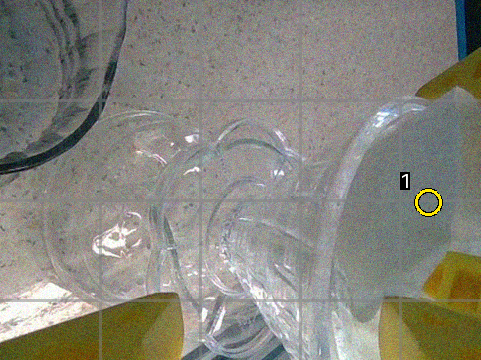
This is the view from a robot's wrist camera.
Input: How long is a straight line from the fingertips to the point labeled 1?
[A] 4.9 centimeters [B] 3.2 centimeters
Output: A
